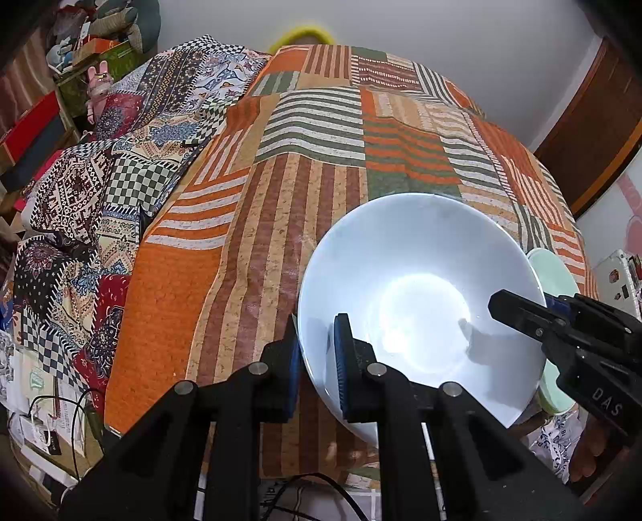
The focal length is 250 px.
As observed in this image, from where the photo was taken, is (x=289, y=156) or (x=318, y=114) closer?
(x=289, y=156)

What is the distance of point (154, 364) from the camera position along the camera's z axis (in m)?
0.14

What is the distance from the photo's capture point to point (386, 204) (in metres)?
0.14

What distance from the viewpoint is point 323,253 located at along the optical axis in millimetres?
125

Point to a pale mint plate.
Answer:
(555, 277)

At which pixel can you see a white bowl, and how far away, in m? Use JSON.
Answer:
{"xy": [421, 295], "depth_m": 0.153}

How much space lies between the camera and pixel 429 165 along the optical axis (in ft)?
0.84

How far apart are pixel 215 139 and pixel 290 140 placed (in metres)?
0.19

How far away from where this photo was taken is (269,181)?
0.686 feet

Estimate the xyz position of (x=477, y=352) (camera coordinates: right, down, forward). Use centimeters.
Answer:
(10.5, 6.3, 13.3)

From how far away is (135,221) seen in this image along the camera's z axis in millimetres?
339

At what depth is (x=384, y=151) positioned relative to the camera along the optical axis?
0.26 metres

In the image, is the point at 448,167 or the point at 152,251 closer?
the point at 152,251

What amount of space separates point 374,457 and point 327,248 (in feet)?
0.46

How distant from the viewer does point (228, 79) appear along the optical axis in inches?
19.35

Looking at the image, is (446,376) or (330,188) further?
(330,188)

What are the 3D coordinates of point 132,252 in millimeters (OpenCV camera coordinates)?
(-326, -11, 333)

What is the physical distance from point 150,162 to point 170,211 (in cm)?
24.4

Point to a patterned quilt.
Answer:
[91, 192]

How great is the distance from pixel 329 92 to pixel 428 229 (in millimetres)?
283
